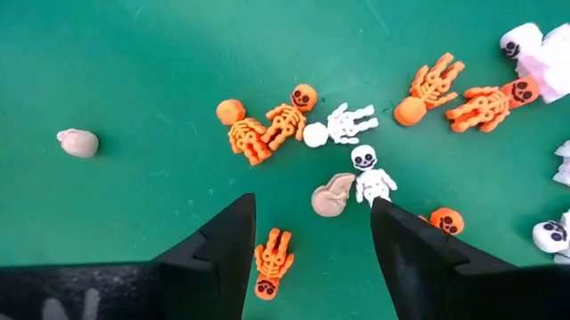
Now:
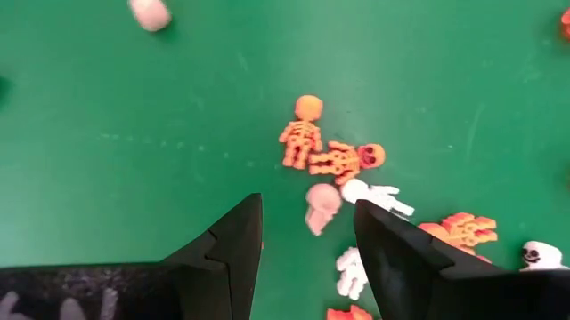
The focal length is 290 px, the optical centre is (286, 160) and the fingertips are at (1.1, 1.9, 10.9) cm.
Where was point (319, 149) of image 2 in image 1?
[262, 130]
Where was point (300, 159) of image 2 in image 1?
[258, 150]
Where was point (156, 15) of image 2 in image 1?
[85, 143]
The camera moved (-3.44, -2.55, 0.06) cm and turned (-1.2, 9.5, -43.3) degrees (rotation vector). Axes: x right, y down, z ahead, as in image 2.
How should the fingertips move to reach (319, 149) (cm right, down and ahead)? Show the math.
Same point in image 1: (262, 130)
Lens distortion: small
With the camera's turn undone = (262, 130) rotated by (1.2, -9.5, 43.3) degrees = (247, 98)
Parallax in x = 247 - 319 = -72 px
Pixels from centre = 247 - 286 = -39 px
Depth = (focal length × move right - pixels from centre × move ahead) / parallax = (290 × (-3.44) - (-39) × 0.06) / (-72) = (-997.6 - (-2.34)) / (-72) = -995.26 / (-72) = 13.8 cm
Right of the camera = (x - centre x) × depth / focal length = (319 - 286) × 13.8 / 290 = 1.6 cm
Down from the camera = (y - centre y) × depth / focal length = (149 - 160) × 13.8 / 290 = -0.5 cm
Offset = (right, down, depth) - fingertips = (1.6, -0.5, 13.8) - (1.1, 1.9, 10.9) = (0.5, -2.4, 2.9) cm
Between the fingers? no
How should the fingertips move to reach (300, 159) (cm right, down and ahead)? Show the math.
Same point in image 1: (258, 150)
Lens distortion: small
With the camera's turn undone = (258, 150) rotated by (1.2, -9.5, 43.3) degrees = (230, 110)
Parallax in x = 230 - 300 = -70 px
Pixels from centre = 230 - 286 = -56 px
Depth = (focal length × move right - pixels from centre × move ahead) / parallax = (290 × (-3.44) - (-56) × 0.06) / (-70) = (-997.6 - (-3.36)) / (-70) = -994.24 / (-70) = 14.2 cm
Right of the camera = (x - centre x) × depth / focal length = (300 - 286) × 14.2 / 290 = 0.7 cm
Down from the camera = (y - centre y) × depth / focal length = (159 - 160) × 14.2 / 290 = 0.0 cm
Offset = (right, down, depth) - fingertips = (0.7, 0.0, 14.2) - (1.1, 1.9, 10.9) = (-0.4, -1.9, 3.3) cm
Between the fingers? no
